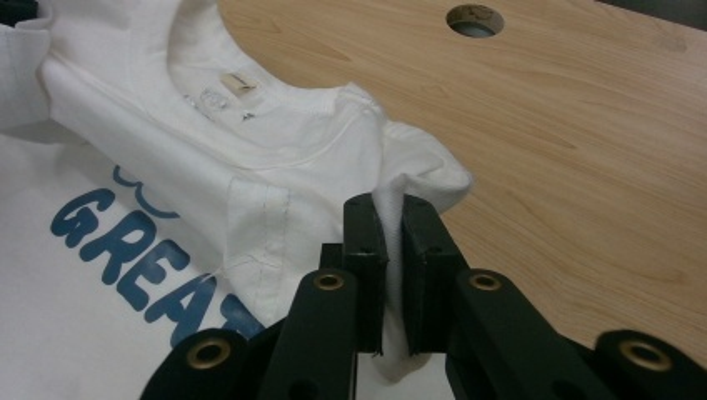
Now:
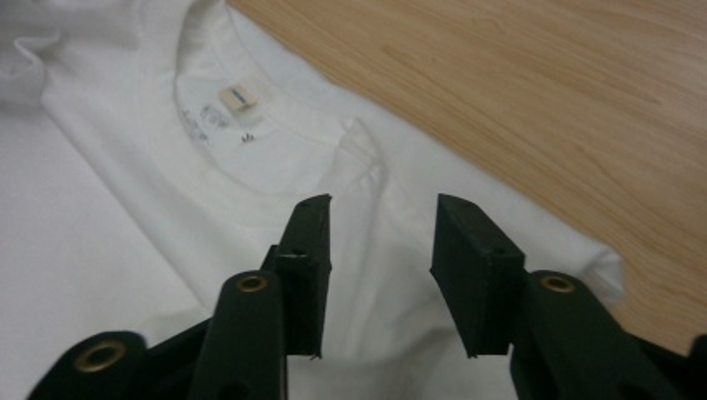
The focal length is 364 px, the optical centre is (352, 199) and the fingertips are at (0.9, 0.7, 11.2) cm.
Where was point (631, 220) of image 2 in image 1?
[550, 250]
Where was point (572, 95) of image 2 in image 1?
[504, 147]
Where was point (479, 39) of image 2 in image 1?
[427, 104]
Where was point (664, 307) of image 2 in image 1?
[575, 320]
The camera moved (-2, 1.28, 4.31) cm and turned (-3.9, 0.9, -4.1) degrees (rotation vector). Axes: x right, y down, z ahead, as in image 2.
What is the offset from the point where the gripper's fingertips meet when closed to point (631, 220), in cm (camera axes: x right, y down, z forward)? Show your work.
In image 1: (550, 250)
Lens distortion: small
Corrected for the turn = (550, 250) rotated by (3.9, -0.9, 4.1) degrees = (538, 238)
Shift in x = 538 - 631 = -93 px
Pixels from centre = 538 - 352 = 186 px
Depth = (focal length · move right - pixels from centre · move ahead) / shift = (364 · (-2) - 186 · 4.31) / (-93) = (-728 - 801.66) / (-93) = -1529.66 / (-93) = 16.4 cm
Right of the camera ≈ 12.7 cm
Down from the camera ≈ 1.0 cm
From the fingertips = (right, down, depth) - fingertips = (12.7, 1.0, 16.4) - (0.9, 0.7, 11.2) = (11.8, 0.3, 5.2) cm
Between the fingers? no
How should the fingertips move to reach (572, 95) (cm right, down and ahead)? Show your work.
In image 1: (504, 147)
Lens distortion: small
Corrected for the turn = (504, 147) rotated by (3.9, -0.9, 4.1) degrees = (503, 133)
Shift in x = 503 - 572 = -69 px
Pixels from centre = 503 - 352 = 151 px
Depth = (focal length · move right - pixels from centre · move ahead) / shift = (364 · (-2) - 151 · 4.31) / (-69) = (-728 - 650.81) / (-69) = -1378.81 / (-69) = 20.0 cm
Right of the camera = (x - centre x) · depth / focal length = (572 - 352) · 20.0 / 364 = 12.1 cm
Down from the camera = (y - centre y) · depth / focal length = (95 - 199) · 20.0 / 364 = -5.7 cm
From the fingertips = (right, down, depth) - fingertips = (12.1, -5.7, 20.0) - (0.9, 0.7, 11.2) = (11.2, -6.4, 8.8) cm
Between the fingers? no
